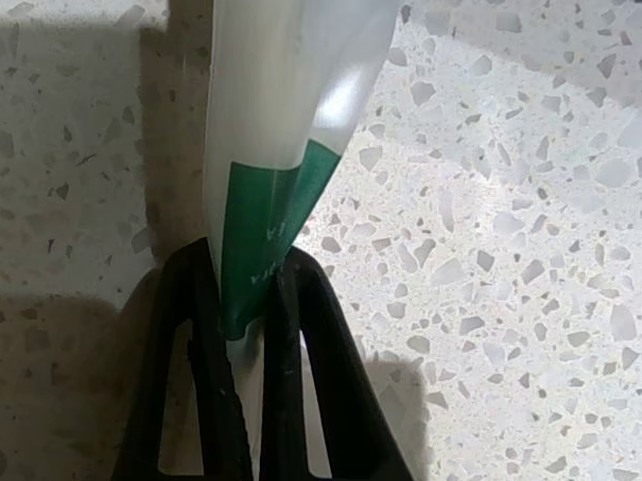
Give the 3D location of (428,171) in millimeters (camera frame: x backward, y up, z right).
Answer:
(-140, 13, 19)

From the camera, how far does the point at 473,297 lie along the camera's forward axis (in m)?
0.14

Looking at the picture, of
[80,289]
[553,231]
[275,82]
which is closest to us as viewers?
[275,82]

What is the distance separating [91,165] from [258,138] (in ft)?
0.14

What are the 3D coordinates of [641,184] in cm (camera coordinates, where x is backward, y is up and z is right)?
(-15.1, 1.0, 6.1)

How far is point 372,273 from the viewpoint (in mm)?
138

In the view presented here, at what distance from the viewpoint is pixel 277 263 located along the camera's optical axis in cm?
11.0

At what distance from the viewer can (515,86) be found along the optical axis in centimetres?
14.4

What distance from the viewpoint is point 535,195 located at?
146mm

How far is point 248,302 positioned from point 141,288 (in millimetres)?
28

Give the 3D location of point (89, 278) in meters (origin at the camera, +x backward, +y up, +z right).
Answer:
(-0.124, -0.007, -0.043)

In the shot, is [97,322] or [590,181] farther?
[590,181]

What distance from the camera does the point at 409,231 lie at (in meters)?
0.14

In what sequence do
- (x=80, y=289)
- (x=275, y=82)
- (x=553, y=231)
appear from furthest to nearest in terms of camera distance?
(x=553, y=231) → (x=80, y=289) → (x=275, y=82)

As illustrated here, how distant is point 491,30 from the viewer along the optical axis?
0.467 ft

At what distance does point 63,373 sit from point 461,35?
9.9 centimetres

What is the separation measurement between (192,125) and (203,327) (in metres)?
0.04

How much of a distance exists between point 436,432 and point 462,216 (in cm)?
4.3

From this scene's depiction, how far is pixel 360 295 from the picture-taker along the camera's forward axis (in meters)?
0.14

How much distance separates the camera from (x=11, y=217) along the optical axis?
0.12 metres

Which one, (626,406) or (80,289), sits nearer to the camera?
(80,289)

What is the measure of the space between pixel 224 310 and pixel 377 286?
3.9cm

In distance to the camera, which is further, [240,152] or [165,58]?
[165,58]
